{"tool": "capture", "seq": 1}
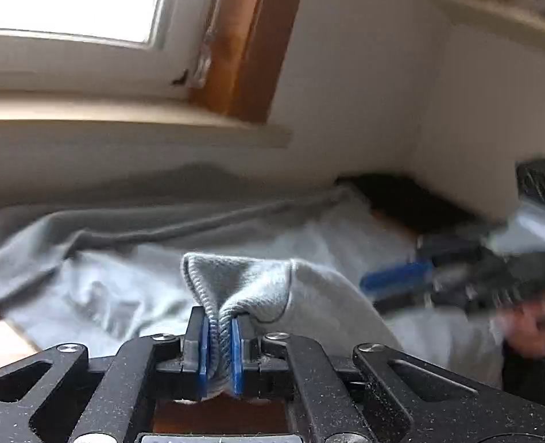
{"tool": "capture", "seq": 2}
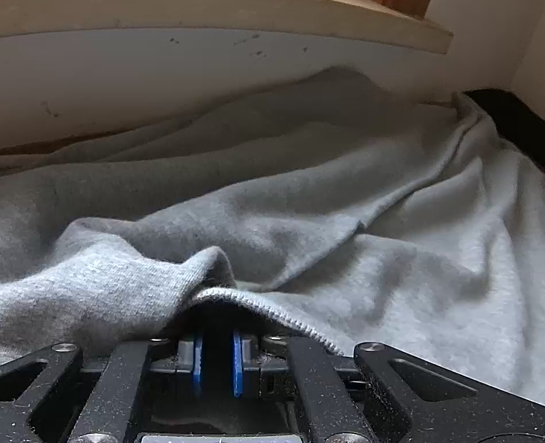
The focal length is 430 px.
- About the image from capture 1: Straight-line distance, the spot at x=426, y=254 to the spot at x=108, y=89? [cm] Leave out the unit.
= 48.2
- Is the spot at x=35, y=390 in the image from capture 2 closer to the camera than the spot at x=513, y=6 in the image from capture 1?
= Yes.
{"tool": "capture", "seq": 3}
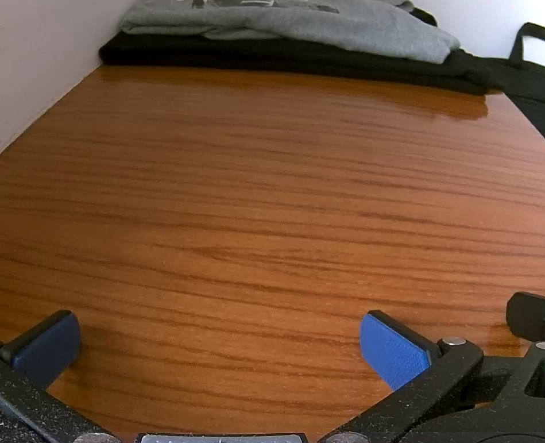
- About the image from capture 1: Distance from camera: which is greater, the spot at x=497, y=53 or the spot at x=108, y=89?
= spot at x=497, y=53
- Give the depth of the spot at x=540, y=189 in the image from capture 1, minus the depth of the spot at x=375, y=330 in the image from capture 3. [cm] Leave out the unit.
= 17.3
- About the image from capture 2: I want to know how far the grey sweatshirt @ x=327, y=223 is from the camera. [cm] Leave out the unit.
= 23.3
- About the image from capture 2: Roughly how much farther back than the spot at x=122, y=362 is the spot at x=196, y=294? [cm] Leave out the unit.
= 3.9
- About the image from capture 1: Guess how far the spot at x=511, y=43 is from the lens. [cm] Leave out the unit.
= 86.8
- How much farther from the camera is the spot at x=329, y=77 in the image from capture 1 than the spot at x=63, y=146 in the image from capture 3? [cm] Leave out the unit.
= 45.4
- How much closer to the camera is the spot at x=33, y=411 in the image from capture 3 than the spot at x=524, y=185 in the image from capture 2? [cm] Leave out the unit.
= 35.6
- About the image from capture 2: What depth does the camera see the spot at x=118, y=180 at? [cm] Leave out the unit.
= 19.4
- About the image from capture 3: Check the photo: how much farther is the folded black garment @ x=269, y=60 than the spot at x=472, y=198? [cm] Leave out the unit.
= 14.7
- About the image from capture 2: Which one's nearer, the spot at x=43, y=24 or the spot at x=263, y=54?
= spot at x=43, y=24
